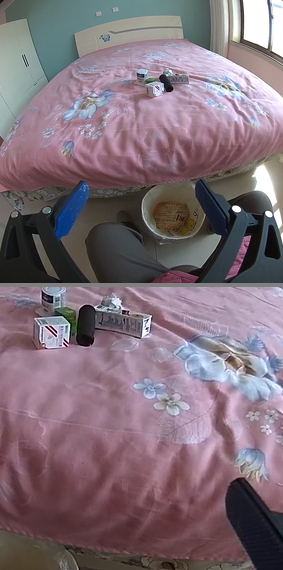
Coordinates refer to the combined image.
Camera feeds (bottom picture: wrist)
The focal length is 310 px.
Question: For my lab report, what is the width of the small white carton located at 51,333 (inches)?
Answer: 2.5in

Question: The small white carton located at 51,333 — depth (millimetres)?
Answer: 524mm

